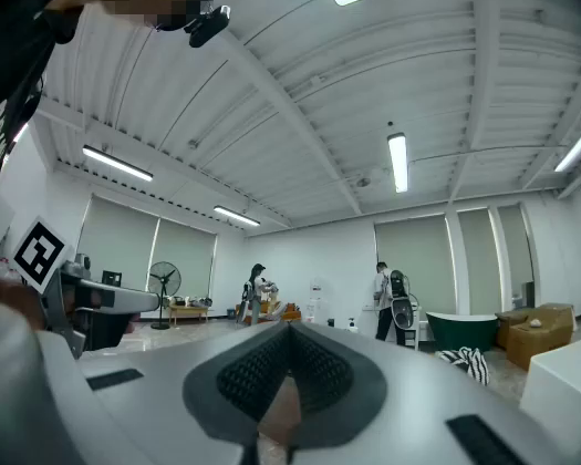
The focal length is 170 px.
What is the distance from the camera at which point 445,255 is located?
99.57 inches

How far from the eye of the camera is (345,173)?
2.525 meters

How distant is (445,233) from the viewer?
262.0cm

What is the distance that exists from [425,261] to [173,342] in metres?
4.853

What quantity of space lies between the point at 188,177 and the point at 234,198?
0.917 meters

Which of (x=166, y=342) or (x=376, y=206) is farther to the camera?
(x=376, y=206)

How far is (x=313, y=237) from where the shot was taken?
423.6 centimetres

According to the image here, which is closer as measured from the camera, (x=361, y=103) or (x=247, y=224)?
(x=361, y=103)

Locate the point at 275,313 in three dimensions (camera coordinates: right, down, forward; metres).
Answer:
(-0.372, 1.922, 3.679)

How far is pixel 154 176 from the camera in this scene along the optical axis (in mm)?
2601

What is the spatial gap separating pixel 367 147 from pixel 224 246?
4.552m

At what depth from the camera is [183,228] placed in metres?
4.127

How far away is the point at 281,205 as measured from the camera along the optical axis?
3.741 m

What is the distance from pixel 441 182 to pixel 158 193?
5.699 meters

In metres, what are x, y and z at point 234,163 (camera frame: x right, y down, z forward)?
(-0.860, -1.063, 2.404)

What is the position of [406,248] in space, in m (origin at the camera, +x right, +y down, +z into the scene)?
(2.381, 0.307, 3.002)

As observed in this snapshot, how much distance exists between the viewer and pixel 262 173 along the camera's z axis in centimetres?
264.8

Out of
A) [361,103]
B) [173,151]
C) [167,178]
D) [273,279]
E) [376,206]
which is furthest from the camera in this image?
[273,279]

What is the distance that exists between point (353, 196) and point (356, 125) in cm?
144.4

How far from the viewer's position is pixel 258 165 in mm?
2460

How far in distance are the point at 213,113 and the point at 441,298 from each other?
4.560 metres

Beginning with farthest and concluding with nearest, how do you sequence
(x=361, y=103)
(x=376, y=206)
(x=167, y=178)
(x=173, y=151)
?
(x=376, y=206), (x=167, y=178), (x=173, y=151), (x=361, y=103)

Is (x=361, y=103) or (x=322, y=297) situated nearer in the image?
(x=361, y=103)
